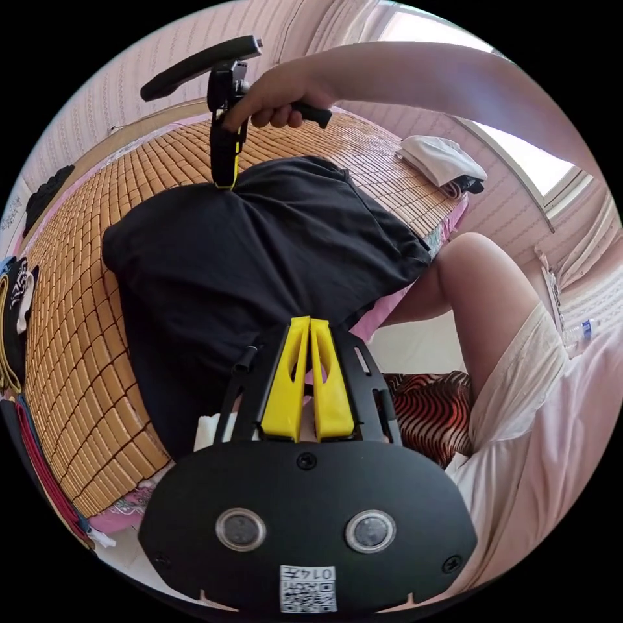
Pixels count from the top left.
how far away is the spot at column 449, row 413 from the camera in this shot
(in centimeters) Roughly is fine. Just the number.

24

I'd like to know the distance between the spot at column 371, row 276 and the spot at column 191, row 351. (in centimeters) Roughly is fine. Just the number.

24

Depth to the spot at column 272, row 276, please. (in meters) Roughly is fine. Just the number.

0.21

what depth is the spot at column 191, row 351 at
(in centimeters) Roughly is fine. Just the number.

16

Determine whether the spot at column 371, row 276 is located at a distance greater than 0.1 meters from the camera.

Yes

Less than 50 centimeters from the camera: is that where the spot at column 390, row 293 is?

Yes

